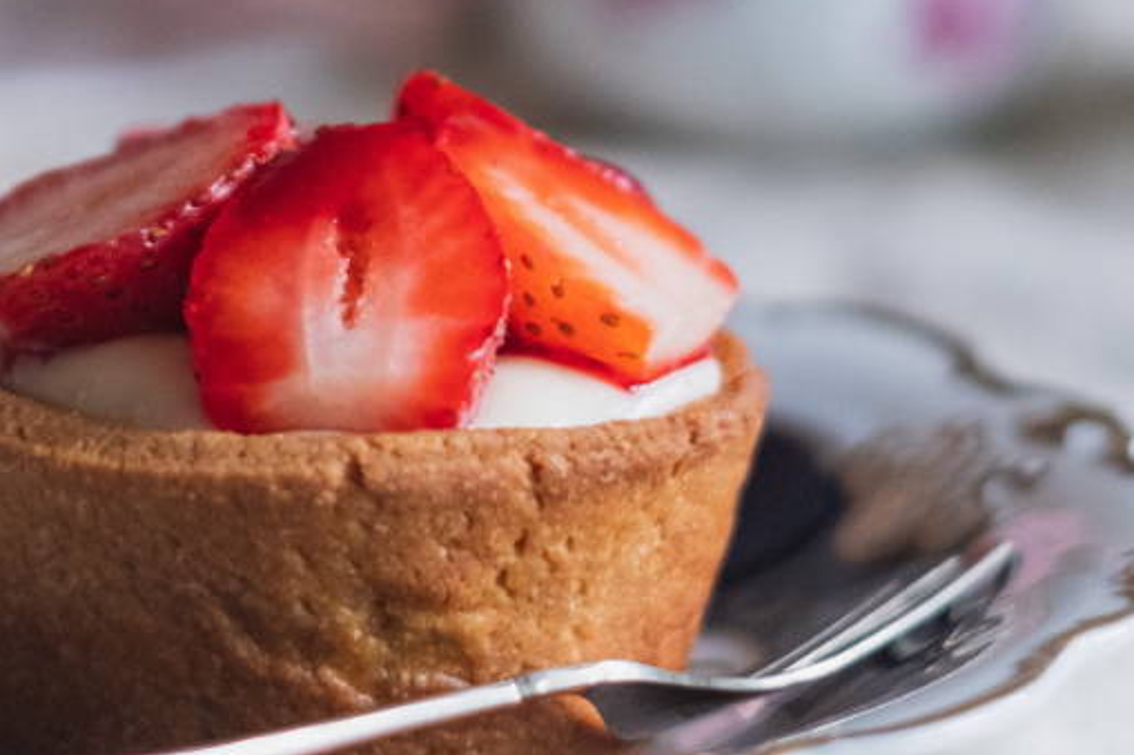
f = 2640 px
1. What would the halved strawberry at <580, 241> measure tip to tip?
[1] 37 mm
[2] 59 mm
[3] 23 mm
1
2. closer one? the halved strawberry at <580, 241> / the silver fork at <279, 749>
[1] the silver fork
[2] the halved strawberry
1
